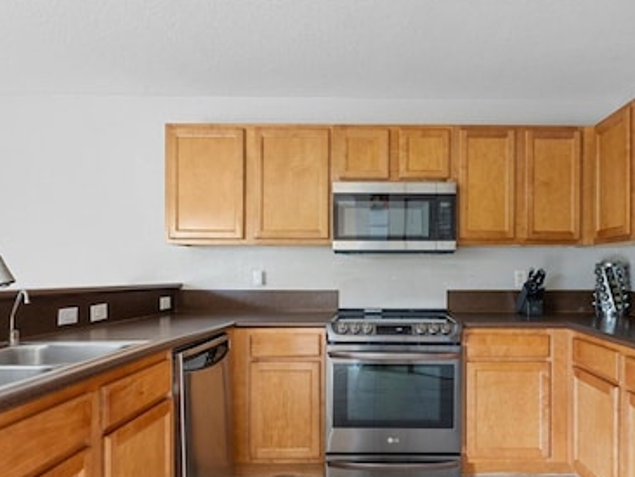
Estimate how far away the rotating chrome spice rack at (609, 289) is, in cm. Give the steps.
Edges: (613, 260), (610, 319)
True span ≈ 37.3 cm
Span in pixels = √((613 − 610)² + (319 − 260)²) = 59 px
Focal length ≈ 470 px
Depth = focal length × true span ÷ span in pixels = 470 × 37.3 ÷ 59 = 297.1 cm
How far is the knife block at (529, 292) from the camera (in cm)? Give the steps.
Edges: (533, 268), (528, 317)
True span ≈ 31.7 cm
Span in pixels = √((533 − 528)² + (317 − 268)²) = 49 px
Depth = focal length × true span ÷ span in pixels = 470 × 31.7 ÷ 49 = 304.1 cm
